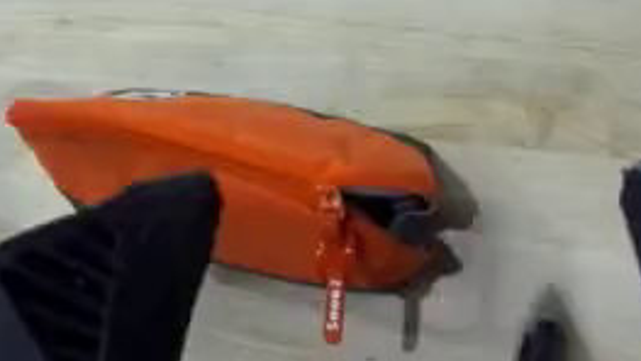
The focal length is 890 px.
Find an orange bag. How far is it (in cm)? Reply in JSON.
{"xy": [325, 181], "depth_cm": 37.9}
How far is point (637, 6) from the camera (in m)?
0.460
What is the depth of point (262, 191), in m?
0.395
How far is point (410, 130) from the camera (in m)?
0.475
